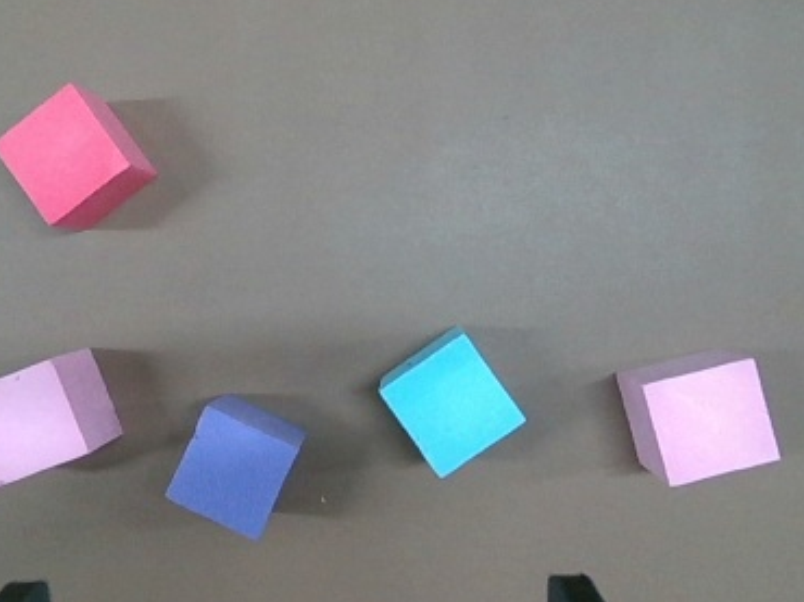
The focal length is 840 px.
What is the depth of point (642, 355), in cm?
52.0
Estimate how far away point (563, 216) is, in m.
0.522
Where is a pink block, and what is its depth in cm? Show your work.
Pixel: (70, 153)
Endpoints: (35, 108), (112, 208)
Span in the image = sqrt((112 - 35)^2 + (208 - 108)^2) = 126 px
True span: about 7.2 cm
Distance = focal length * true span / span in the image = 840 * 7.2 / 126 = 48.0 cm
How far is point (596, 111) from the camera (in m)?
0.520
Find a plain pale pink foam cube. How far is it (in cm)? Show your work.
Pixel: (696, 409)
Endpoints: (633, 433), (764, 400)
Span in the image = sqrt((764 - 633)^2 + (433 - 400)^2) = 135 px
True span: about 7.3 cm
Distance = focal length * true span / span in the image = 840 * 7.3 / 135 = 45.4 cm
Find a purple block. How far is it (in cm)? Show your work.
Pixel: (244, 450)
Endpoints: (190, 444), (281, 484)
Span in the image = sqrt((281 - 190)^2 + (484 - 444)^2) = 99 px
True span: about 5.7 cm
Distance = focal length * true span / span in the image = 840 * 5.7 / 99 = 48.4 cm
